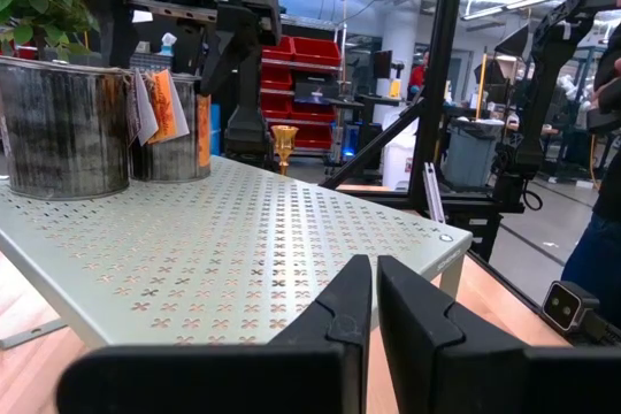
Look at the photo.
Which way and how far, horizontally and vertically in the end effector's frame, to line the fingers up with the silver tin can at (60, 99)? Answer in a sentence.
In the tool frame, pointing the fingers straight at the silver tin can at (60, 99) calls for a shift of 19.8 cm left and 4.1 cm up.
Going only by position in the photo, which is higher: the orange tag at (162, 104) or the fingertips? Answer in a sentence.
The orange tag at (162, 104) is higher in the photo.
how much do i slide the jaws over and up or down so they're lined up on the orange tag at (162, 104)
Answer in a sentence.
For the TCP to aim directly at the orange tag at (162, 104), the required in-plane correction is 15.3 cm left and 3.4 cm up.
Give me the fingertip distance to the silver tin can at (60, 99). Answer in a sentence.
The silver tin can at (60, 99) is located 25.7 cm from the end effector's fingertips.
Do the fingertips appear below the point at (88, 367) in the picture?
No.
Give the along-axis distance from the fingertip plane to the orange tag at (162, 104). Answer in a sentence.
Counting only the direction the gripper points, the orange tag at (162, 104) is ahead of the jaw tips by 20.8 cm.
